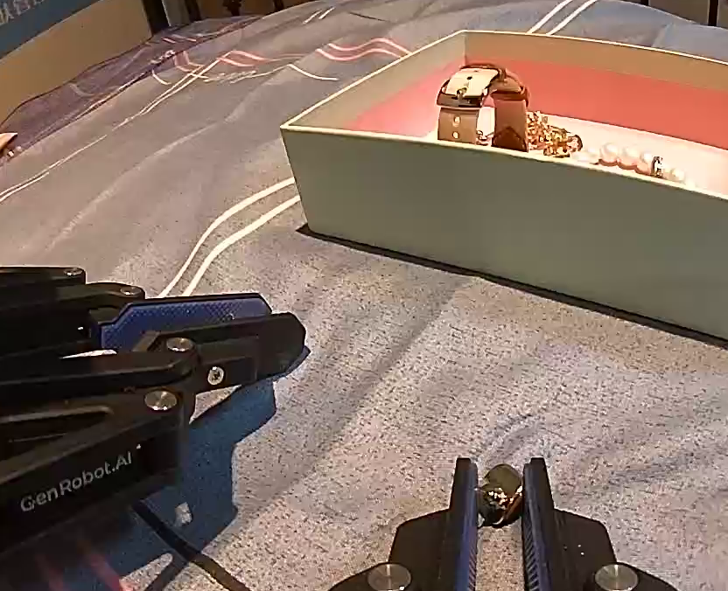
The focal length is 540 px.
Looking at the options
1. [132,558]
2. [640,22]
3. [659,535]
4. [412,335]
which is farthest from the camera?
[640,22]

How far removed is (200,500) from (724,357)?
15.7 centimetres

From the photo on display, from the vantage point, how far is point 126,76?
660mm

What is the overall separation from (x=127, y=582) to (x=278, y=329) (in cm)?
8.6

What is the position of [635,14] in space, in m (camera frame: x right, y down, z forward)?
(0.226, -0.261, 0.393)

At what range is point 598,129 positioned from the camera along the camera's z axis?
26.0 centimetres

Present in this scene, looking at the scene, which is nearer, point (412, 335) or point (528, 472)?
point (528, 472)

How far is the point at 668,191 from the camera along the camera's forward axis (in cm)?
12.4

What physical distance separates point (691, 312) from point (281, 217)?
0.174 meters

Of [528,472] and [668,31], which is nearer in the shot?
[528,472]

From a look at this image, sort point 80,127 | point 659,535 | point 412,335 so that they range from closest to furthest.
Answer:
point 659,535, point 412,335, point 80,127

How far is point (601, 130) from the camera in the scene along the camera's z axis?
10.14 inches

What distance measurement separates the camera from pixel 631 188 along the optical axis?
5.15 inches

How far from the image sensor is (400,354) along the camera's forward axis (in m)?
0.165

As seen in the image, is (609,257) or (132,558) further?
(609,257)

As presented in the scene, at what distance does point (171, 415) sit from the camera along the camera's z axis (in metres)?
0.104

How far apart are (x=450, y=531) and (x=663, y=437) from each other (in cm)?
6.8

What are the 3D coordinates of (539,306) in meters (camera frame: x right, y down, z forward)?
(0.056, 0.003, 0.167)

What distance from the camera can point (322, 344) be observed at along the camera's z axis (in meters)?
0.177

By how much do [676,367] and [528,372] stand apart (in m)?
0.044

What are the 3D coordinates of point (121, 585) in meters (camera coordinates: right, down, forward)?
(-0.068, 0.071, 0.115)

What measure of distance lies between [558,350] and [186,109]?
15.32 inches

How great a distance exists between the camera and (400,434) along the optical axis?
0.467 feet
